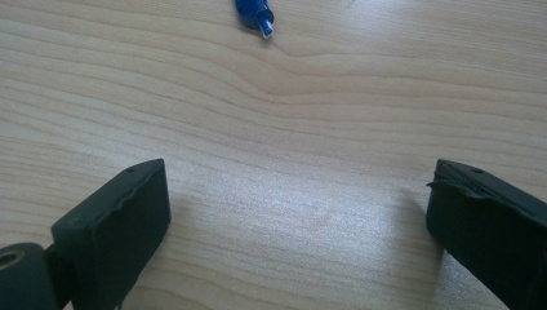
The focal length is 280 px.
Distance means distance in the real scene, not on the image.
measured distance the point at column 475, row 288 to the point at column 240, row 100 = 11cm
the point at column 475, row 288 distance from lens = 9cm
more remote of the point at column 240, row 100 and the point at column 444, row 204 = the point at column 240, row 100
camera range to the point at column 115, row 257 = 6cm
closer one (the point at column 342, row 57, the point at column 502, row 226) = the point at column 502, row 226
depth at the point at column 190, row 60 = 13cm
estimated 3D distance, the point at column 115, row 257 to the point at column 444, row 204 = 8cm
